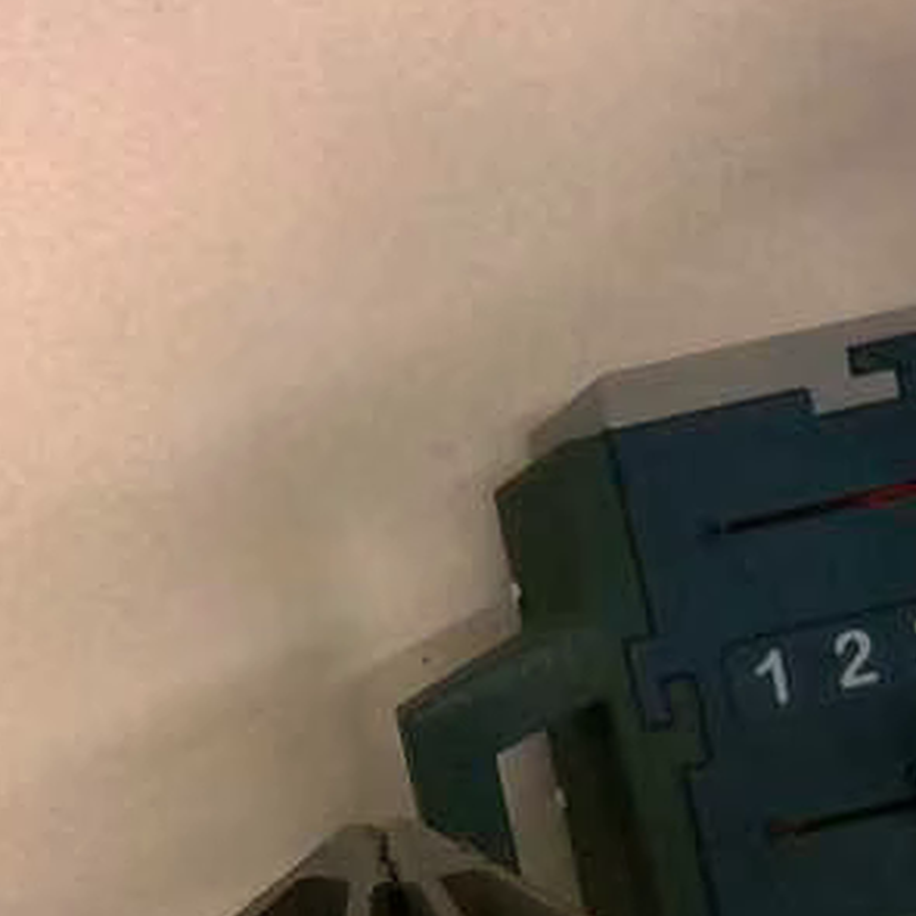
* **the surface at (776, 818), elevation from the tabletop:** 8.6 cm.
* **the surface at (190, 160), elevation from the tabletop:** 0.0 cm.
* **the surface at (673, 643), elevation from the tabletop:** 8.6 cm.
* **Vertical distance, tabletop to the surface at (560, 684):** 8.6 cm.
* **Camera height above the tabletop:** 32.7 cm.
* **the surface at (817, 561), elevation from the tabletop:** 8.6 cm.
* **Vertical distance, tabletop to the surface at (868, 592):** 8.6 cm.
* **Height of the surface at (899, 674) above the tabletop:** 8.6 cm.
